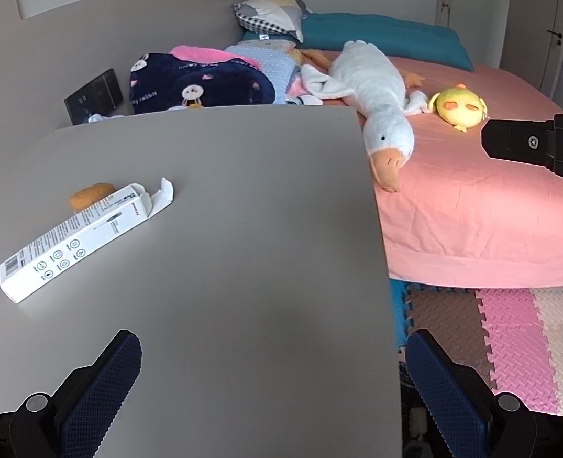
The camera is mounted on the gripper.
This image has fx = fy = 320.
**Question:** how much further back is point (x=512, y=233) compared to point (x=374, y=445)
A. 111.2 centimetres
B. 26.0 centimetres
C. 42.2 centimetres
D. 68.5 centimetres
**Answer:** D

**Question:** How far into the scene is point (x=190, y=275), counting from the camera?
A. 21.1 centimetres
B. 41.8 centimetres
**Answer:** A

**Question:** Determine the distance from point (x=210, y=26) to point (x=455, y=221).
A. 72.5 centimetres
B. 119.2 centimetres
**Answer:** B

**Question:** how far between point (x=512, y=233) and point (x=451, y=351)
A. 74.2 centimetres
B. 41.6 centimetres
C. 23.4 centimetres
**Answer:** B

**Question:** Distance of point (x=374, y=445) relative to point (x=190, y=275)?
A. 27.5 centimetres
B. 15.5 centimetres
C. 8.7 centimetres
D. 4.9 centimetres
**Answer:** B

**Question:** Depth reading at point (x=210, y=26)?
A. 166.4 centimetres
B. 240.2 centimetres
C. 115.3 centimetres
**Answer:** C

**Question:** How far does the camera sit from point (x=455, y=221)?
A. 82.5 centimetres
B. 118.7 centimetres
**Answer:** A

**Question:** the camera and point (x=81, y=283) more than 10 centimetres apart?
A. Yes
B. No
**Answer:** A

